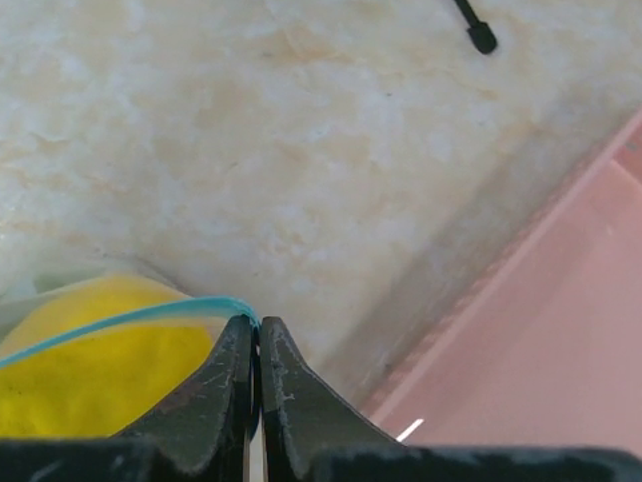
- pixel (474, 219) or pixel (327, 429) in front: Pixel (327, 429).
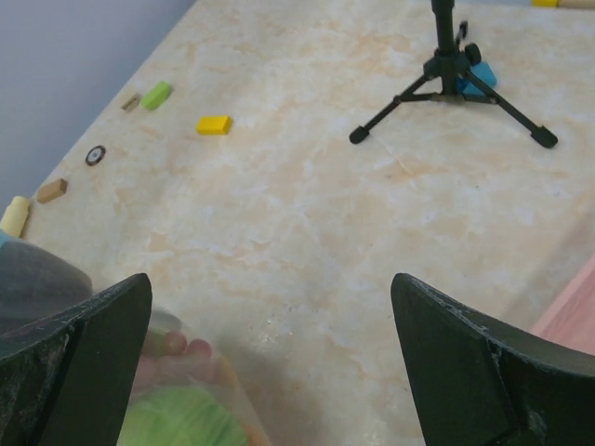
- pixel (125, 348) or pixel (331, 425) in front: Pixel (125, 348).
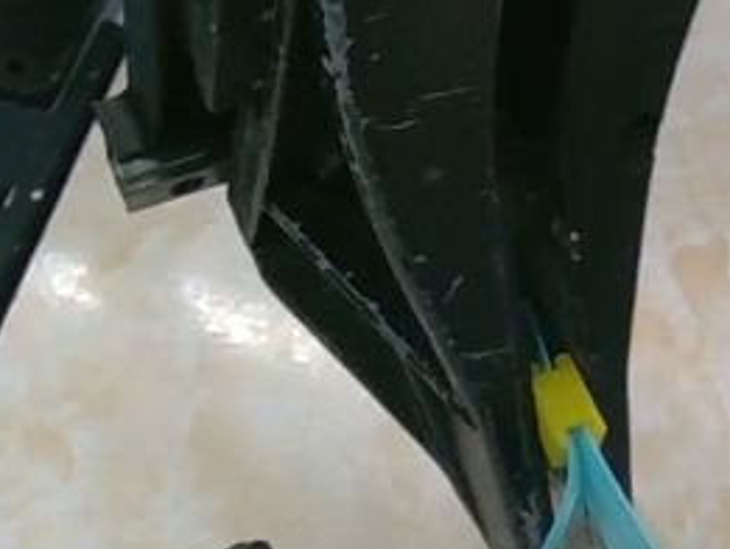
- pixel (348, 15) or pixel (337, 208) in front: Pixel (348, 15).
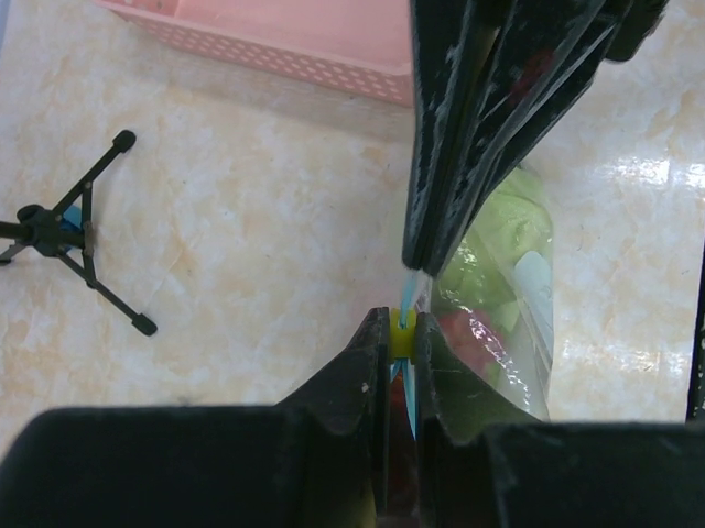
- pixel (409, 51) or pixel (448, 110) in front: Pixel (448, 110).
